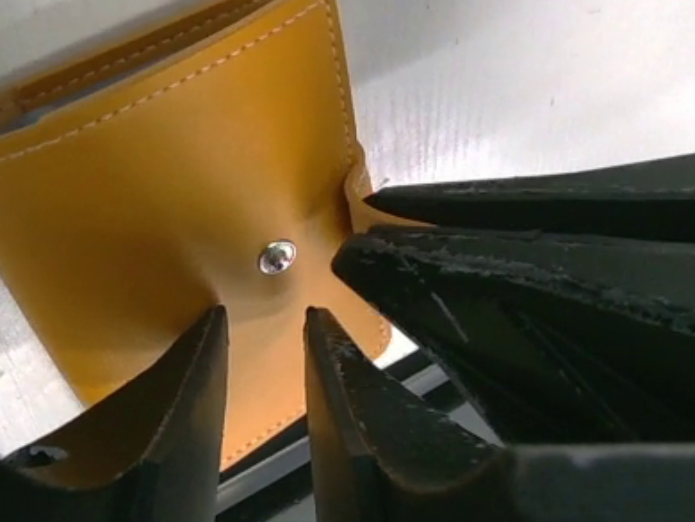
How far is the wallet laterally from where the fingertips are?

Left by 2.0 cm

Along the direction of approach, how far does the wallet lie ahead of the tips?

0.7 cm

